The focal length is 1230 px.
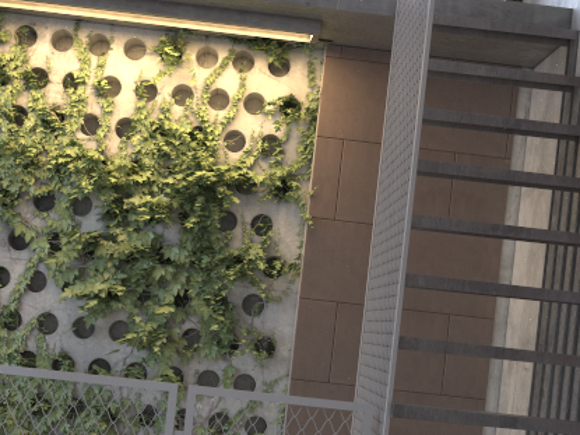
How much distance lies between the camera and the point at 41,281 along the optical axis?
7.86 metres

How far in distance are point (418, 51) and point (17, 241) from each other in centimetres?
334

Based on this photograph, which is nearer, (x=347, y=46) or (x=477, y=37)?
(x=477, y=37)

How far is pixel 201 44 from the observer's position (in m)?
7.85

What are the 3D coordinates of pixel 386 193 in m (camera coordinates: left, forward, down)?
(-0.49, 6.28, -0.12)

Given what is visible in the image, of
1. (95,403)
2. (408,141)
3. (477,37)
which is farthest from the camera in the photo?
(95,403)

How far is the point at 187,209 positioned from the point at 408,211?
2580 millimetres

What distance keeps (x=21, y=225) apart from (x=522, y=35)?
3239 mm

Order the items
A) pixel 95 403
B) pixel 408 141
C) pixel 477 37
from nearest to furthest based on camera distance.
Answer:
pixel 408 141 → pixel 477 37 → pixel 95 403

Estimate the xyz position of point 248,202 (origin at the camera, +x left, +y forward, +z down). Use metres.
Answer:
(0.27, 7.77, -0.09)

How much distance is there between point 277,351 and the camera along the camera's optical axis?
7.70 m

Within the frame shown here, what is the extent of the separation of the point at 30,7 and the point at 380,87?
2.18m

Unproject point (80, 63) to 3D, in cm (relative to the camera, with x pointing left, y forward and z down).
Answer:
(132, 780, -96)

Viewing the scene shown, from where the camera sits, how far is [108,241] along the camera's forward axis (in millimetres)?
7677

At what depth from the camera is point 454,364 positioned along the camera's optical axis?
756cm

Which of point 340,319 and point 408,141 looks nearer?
point 408,141

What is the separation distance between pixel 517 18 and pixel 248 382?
9.23 ft

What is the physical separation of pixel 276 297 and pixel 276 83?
1.35 m

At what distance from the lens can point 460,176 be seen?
6261mm

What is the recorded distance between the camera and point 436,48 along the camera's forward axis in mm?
7517

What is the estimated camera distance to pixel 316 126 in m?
7.74

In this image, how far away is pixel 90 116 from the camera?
25.9ft

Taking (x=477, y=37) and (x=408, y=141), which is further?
(x=477, y=37)
